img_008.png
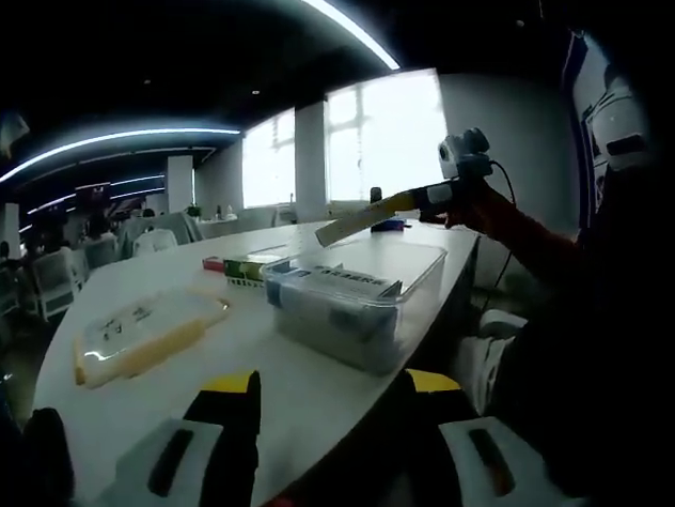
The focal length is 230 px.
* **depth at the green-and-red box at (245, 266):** 0.36 m
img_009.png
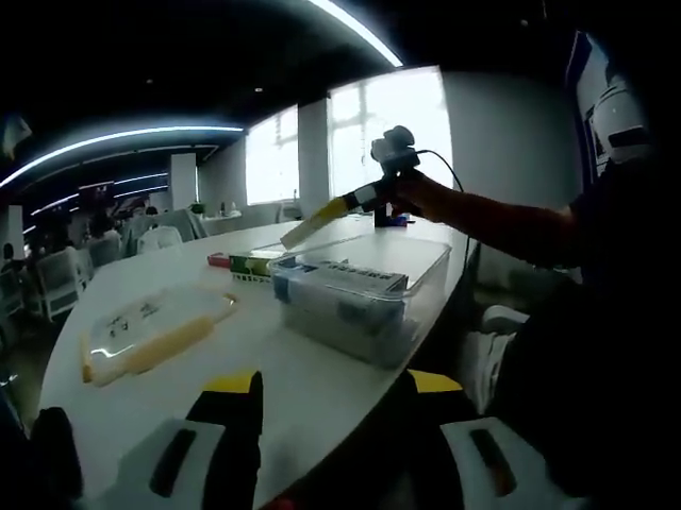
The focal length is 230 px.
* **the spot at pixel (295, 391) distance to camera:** 0.16 m
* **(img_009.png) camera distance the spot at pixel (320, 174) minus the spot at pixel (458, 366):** 2.78 m
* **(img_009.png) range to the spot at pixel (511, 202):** 1.69 m
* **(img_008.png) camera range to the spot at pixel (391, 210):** 0.28 m
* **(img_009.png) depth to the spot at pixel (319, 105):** 2.70 m
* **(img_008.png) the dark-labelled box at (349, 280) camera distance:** 0.23 m
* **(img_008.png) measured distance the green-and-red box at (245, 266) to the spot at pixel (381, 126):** 2.78 m
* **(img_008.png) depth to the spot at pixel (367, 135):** 2.64 m
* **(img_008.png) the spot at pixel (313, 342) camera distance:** 0.20 m
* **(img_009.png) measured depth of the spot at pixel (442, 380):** 0.09 m
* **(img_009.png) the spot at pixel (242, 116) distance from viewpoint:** 3.42 m
